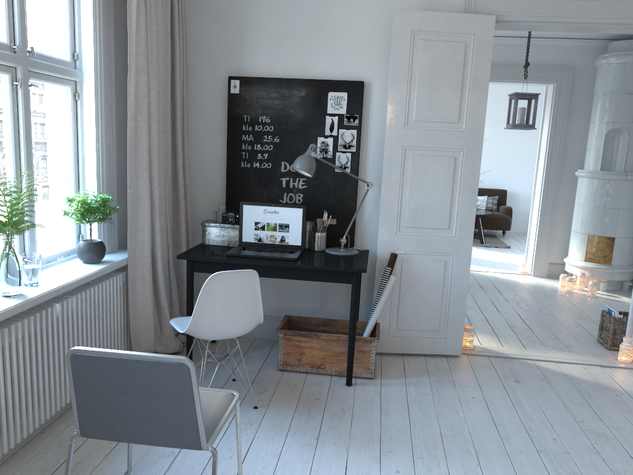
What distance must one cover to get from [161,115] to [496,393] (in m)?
2.71

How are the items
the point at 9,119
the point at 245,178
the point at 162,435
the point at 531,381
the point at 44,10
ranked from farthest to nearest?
the point at 245,178 > the point at 531,381 > the point at 44,10 > the point at 9,119 > the point at 162,435

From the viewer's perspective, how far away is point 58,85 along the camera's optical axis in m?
2.94

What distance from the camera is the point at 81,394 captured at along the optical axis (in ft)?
5.87

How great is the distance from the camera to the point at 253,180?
3.94 metres

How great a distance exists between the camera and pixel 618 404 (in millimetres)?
3340

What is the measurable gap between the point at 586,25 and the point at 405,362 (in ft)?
8.33

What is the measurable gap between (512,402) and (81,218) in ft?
8.89

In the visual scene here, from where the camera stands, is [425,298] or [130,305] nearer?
[130,305]

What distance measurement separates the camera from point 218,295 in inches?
110

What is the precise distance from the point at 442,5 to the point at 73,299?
2921 mm

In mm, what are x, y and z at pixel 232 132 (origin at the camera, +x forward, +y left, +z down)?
(3897, 596, -821)

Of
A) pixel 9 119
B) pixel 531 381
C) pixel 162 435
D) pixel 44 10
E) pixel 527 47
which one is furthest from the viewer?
pixel 527 47

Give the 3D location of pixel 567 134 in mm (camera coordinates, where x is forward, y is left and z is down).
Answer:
(6540, -2998, -1348)

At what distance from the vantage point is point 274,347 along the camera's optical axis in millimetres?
3996

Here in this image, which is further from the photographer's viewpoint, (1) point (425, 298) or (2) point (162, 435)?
(1) point (425, 298)

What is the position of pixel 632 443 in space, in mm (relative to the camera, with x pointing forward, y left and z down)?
(2887, -1662, 1033)

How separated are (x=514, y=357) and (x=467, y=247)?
3.02ft

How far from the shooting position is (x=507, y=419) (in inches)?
121

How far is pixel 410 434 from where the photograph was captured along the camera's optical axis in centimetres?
287

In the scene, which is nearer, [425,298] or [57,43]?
[57,43]

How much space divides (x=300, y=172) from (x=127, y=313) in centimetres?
140

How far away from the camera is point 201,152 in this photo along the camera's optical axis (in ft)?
13.1
